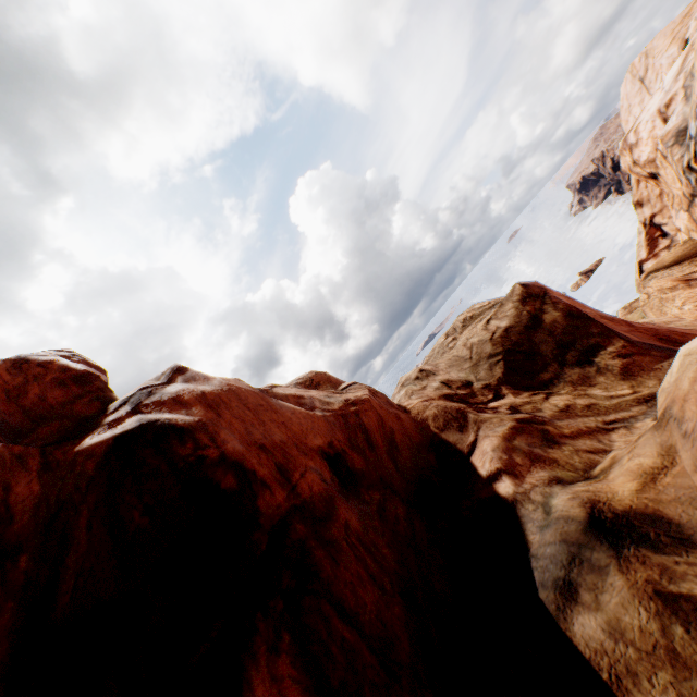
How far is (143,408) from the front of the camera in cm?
524

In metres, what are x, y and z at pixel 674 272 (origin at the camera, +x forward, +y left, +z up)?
(25.72, -24.07, 5.59)

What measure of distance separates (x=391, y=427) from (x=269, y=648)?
535cm

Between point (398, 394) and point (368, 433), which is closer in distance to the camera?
point (368, 433)

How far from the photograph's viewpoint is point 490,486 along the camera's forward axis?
6.18m

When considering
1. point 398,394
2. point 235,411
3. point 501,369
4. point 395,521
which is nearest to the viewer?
point 235,411

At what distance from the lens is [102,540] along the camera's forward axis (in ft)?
11.8

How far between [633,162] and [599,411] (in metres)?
33.5

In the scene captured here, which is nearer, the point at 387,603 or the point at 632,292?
the point at 387,603

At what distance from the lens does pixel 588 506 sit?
15.4ft

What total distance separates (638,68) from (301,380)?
73.9m

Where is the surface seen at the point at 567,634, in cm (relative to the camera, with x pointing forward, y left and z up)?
(374, -235, -306)

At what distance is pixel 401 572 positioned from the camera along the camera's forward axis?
558cm

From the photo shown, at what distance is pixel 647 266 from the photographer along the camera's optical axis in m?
60.8

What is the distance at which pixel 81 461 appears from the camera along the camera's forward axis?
13.4 ft

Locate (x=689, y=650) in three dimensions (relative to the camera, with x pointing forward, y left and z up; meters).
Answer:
(2.95, -2.89, -2.56)

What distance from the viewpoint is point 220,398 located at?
19.5 ft

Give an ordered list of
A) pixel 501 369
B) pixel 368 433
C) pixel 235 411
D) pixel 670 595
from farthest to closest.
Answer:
pixel 501 369
pixel 368 433
pixel 235 411
pixel 670 595

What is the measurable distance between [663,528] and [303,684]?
13.6 ft

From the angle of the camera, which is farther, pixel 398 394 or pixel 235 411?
pixel 398 394

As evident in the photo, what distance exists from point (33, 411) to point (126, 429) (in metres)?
2.05

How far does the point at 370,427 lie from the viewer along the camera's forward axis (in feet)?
25.5

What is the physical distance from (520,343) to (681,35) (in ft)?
185
